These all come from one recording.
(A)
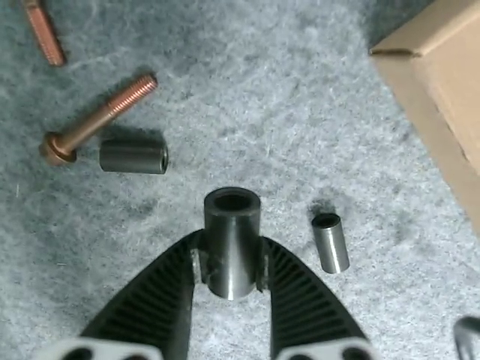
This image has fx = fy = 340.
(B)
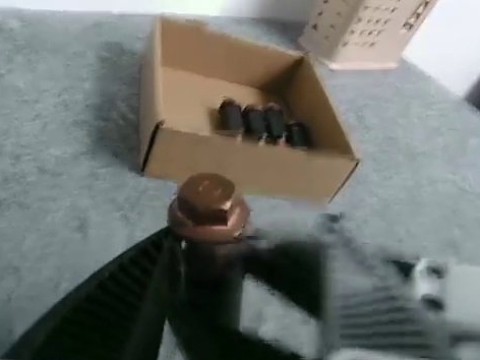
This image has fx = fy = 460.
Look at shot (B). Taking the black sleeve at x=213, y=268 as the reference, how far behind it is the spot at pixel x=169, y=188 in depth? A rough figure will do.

About 20 centimeters further away.

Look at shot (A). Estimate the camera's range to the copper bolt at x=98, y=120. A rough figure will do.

Close to 18 centimeters.

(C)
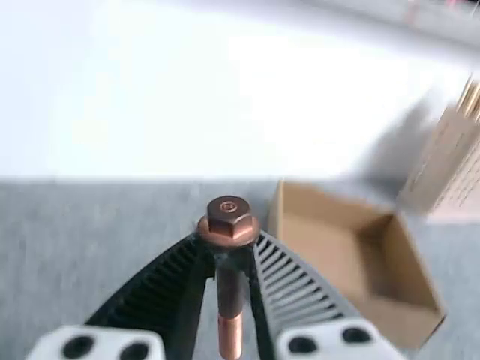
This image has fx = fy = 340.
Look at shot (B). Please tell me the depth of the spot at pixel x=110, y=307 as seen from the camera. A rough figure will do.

About 10 centimeters.

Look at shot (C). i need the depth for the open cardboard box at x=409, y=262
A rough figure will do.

It's about 36 centimeters away.

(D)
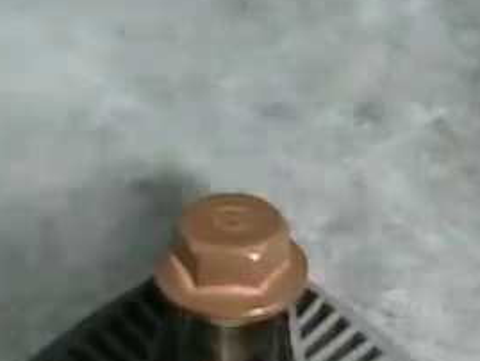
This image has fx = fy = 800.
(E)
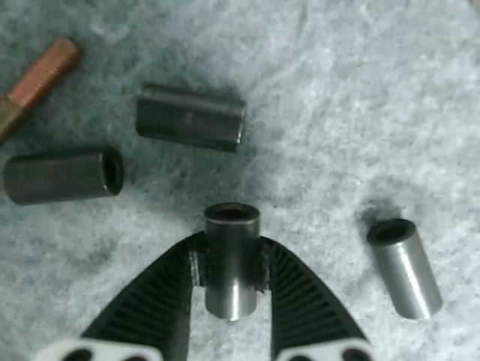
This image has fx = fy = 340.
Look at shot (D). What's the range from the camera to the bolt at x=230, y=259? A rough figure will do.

The depth is 11 centimeters.

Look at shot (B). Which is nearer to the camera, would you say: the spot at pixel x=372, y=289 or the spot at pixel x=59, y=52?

the spot at pixel x=372, y=289

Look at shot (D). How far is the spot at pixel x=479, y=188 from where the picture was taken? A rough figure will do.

Estimated at 12 centimeters.

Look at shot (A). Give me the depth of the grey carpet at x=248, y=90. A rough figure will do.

Approximately 19 centimeters.

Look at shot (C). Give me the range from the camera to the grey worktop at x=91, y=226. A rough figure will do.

Maybe 34 centimeters.

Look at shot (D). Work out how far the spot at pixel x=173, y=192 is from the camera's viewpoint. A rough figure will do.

Its depth is about 13 centimeters.

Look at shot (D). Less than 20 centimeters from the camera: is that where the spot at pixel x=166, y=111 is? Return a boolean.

True

